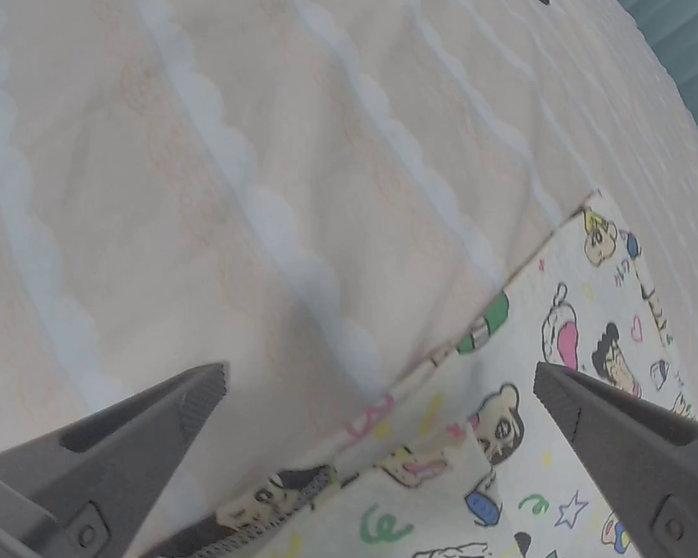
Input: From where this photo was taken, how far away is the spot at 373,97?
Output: 14.4 centimeters.
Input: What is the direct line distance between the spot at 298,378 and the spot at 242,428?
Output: 2.4 centimeters.
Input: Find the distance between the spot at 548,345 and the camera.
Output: 15.6 centimeters.
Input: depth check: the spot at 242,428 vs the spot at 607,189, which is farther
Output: The spot at 607,189.
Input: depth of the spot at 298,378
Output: 11.3 centimeters.
